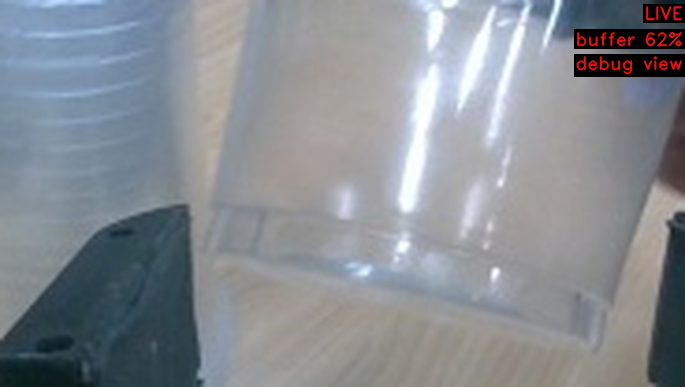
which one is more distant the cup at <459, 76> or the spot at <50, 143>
When the cup at <459, 76> and the spot at <50, 143> are compared by camera distance, the farther is the spot at <50, 143>.

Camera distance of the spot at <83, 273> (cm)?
Measured from the camera, the spot at <83, 273> is 8.7 cm away.

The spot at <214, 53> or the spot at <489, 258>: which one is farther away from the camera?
Seen from the camera, of the spot at <214, 53> and the spot at <489, 258> the further one is the spot at <214, 53>.

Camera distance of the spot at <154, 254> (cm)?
In camera coordinates, the spot at <154, 254> has a depth of 9.2 cm.

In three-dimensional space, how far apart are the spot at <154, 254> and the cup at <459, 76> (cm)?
The real-world distance between the spot at <154, 254> and the cup at <459, 76> is approximately 4.4 cm.

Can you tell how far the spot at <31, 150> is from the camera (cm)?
The camera is separated from the spot at <31, 150> by 14.0 cm.

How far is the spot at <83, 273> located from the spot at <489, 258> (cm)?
The estimated distance from the spot at <489, 258> to the spot at <83, 273> is 5.1 cm.

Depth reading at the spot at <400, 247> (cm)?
The distance between the lens and the spot at <400, 247> is 10.6 cm.

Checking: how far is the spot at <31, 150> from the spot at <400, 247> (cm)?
Straight-line distance, the spot at <31, 150> to the spot at <400, 247>: 7.1 cm.

